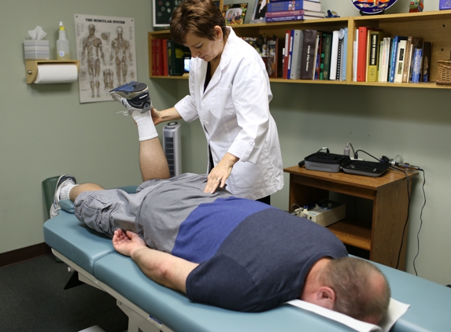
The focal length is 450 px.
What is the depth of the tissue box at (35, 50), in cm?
281.8
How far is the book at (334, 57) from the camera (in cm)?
253.2
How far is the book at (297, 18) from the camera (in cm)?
260.7
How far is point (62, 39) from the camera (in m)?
2.94
